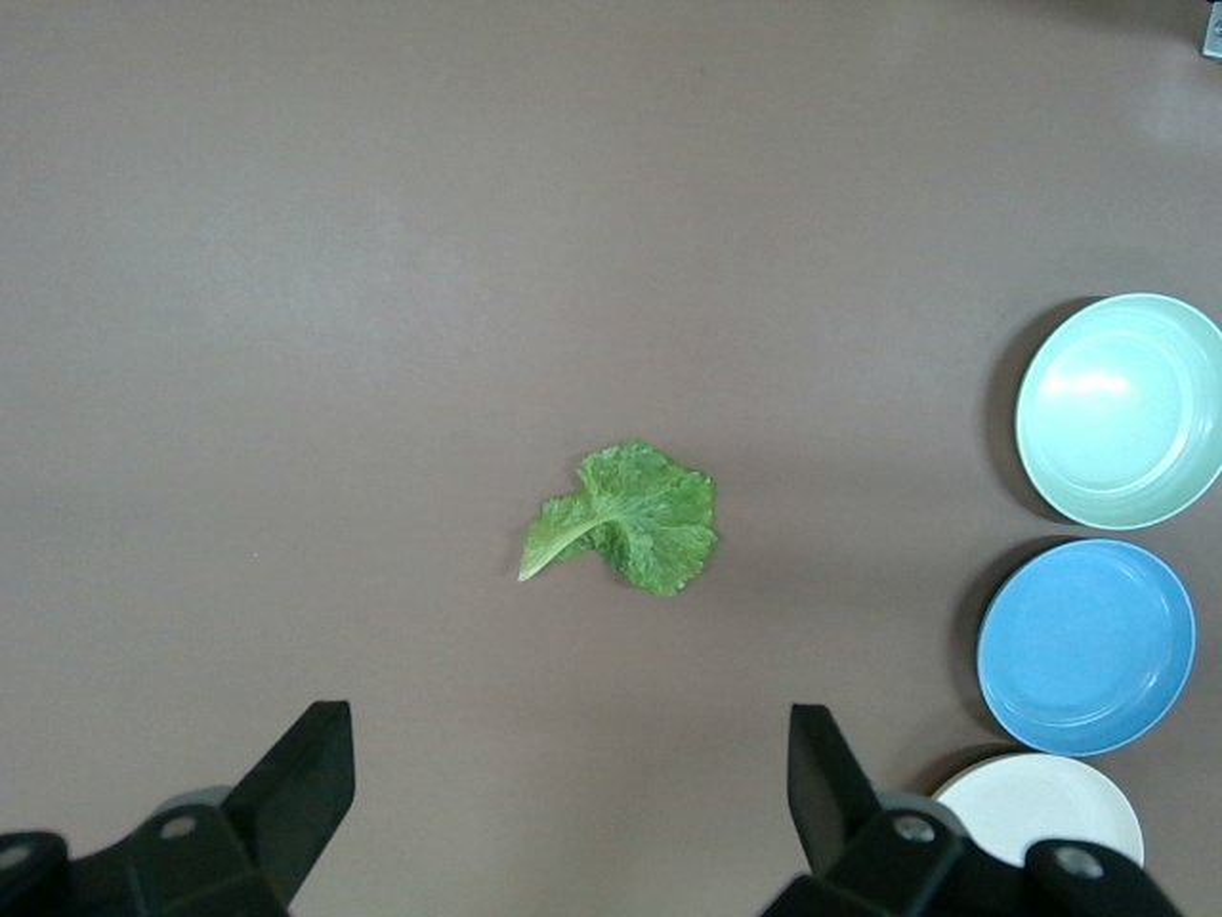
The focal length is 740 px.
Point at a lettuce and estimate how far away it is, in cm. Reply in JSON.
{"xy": [627, 518], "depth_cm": 60.6}
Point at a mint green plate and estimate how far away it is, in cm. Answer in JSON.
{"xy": [1123, 409], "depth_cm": 63.7}
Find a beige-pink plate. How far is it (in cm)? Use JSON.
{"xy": [1041, 807], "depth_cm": 67.9}
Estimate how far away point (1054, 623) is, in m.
0.66
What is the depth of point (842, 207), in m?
0.60
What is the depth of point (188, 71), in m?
0.56
